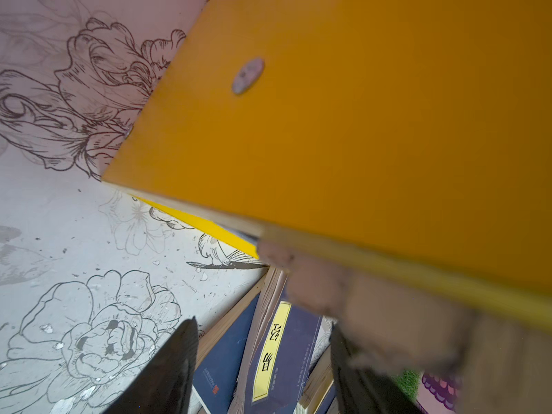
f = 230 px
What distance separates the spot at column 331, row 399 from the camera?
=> About 40.0 centimeters
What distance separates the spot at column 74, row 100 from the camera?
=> About 13.8 centimeters
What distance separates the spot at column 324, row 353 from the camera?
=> About 38.8 centimeters
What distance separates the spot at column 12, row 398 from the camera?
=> About 13.3 centimeters
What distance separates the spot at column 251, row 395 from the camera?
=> About 22.9 centimeters
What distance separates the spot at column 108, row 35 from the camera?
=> About 14.6 centimeters
